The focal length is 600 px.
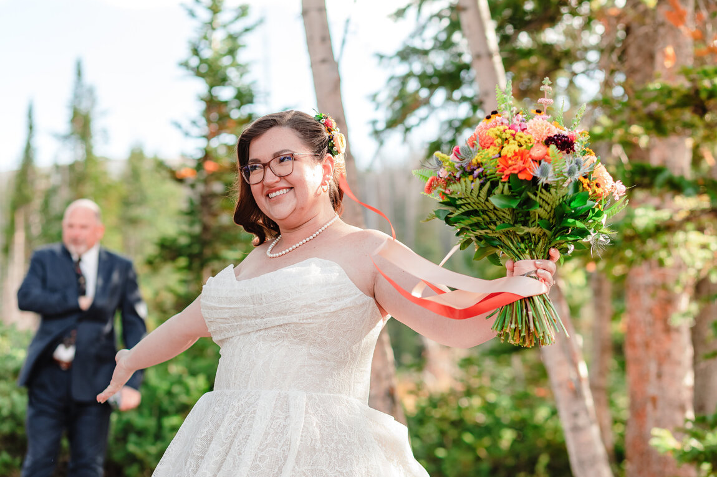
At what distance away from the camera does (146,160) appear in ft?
131

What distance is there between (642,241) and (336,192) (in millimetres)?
2796

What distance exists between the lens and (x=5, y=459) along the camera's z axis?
17.6ft

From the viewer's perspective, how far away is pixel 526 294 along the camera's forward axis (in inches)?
64.0

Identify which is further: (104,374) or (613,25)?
(613,25)

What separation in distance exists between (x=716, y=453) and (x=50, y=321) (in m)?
4.10

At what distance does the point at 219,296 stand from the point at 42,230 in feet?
86.7

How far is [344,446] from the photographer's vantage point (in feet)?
6.12

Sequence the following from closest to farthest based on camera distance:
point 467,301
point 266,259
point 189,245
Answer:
point 467,301
point 266,259
point 189,245

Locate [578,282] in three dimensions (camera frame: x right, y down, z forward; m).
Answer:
(2.54, 0.51, 6.98)

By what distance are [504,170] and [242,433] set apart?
1.13 meters

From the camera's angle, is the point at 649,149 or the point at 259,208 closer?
the point at 259,208

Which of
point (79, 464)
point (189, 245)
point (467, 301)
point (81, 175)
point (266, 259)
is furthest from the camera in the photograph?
point (81, 175)

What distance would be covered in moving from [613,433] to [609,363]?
0.98 meters

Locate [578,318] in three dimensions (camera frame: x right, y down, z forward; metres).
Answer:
(3.95, 1.44, 10.90)

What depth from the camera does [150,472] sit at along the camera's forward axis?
17.9 feet

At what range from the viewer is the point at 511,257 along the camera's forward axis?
5.78 feet

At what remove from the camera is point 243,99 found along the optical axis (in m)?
8.77

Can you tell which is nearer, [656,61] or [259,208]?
[259,208]

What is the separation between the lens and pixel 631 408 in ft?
20.7

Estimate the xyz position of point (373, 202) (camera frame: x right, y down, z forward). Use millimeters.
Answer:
(1106, -2766, 45876)

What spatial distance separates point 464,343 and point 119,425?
5.04 metres

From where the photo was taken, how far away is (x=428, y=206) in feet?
154
